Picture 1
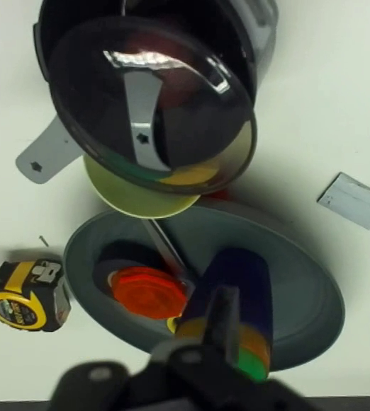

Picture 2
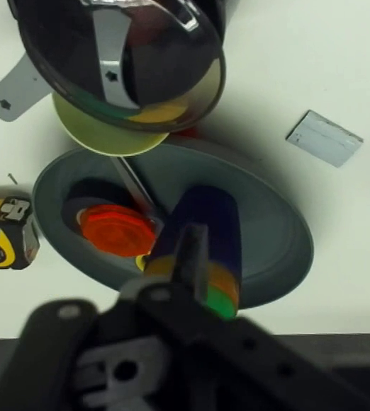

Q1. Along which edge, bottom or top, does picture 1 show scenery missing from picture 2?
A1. top

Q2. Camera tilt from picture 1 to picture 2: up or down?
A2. down

